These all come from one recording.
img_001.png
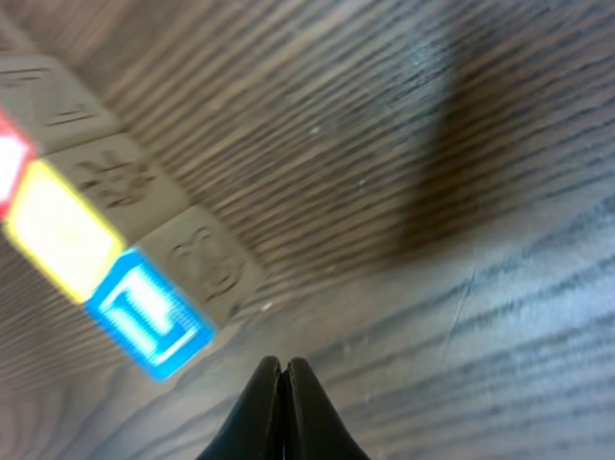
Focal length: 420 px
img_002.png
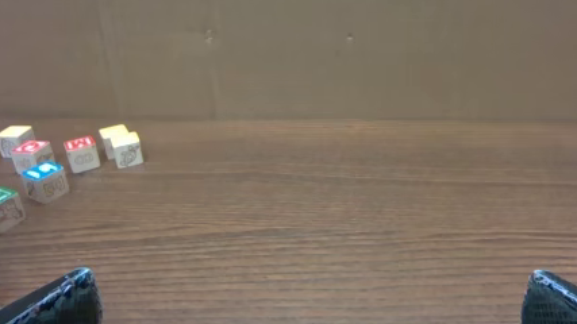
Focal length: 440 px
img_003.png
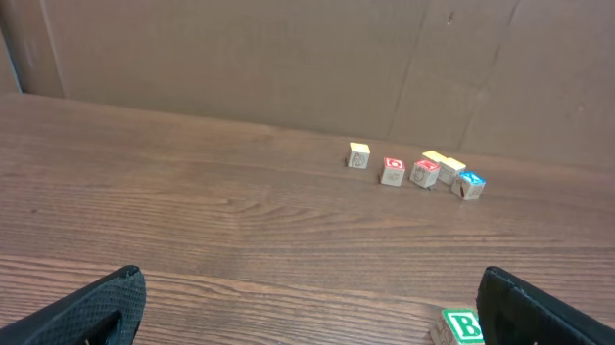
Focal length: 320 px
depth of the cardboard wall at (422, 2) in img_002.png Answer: ~53.2cm.
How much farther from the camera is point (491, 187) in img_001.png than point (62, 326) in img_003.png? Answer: 3.1cm.
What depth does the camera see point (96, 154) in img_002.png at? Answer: ~52.1cm.
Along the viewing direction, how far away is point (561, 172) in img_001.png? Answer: ~8.8cm.
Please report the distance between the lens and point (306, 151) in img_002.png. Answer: ~54.5cm.
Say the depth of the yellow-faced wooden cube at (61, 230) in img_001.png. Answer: ~9.9cm.
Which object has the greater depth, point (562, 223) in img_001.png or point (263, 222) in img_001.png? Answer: Point (263, 222) in img_001.png.
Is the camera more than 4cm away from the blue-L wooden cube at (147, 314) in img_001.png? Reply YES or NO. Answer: YES.
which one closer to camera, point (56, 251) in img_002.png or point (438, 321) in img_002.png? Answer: Point (438, 321) in img_002.png.
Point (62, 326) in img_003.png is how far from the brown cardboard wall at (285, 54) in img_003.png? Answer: ~56.2cm.
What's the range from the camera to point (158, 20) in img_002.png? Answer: ~58.5cm.
